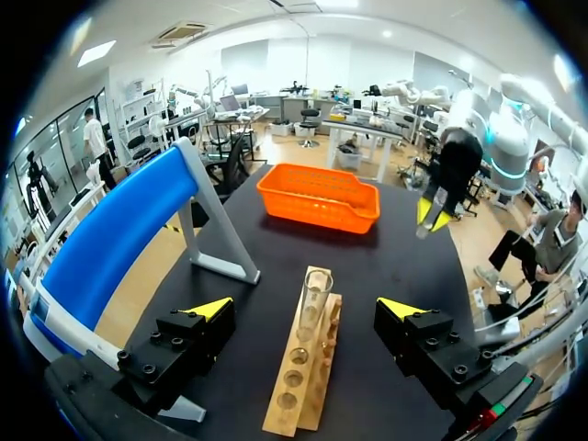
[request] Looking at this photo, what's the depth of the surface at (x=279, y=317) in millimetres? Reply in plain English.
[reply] 312 millimetres or so.
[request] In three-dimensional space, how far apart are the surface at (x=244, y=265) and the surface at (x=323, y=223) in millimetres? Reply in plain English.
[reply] ~225 millimetres
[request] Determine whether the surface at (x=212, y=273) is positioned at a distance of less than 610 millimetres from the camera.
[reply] yes
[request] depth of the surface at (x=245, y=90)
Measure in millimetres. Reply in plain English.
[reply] The camera is 4306 millimetres from the surface at (x=245, y=90).
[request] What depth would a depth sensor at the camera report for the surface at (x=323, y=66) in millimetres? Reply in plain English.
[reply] 3507 millimetres.
